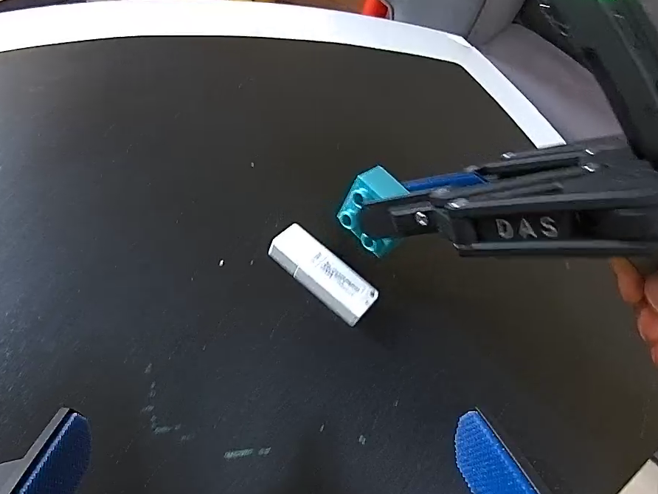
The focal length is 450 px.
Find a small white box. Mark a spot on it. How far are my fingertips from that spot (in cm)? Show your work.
Where the fingertips would meet: pixel (273, 410), depth: about 13.1 cm
Small white box: pixel (324, 275), depth: about 22.0 cm
Ahead = object depth - fingertip depth = 22.0 - 13.1 = 8.9 cm
Right of the fingertips: about 2.4 cm
Down from the fingertips: about -4.3 cm
Total distance = sqrt(ahead^2 + right^2 + down^2) = sqrt(8.9^2 + 2.4^2 + (-4.3)^2) = 10.2 cm
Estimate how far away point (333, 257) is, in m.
0.226
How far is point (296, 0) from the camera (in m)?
1.407
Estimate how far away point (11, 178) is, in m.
0.222
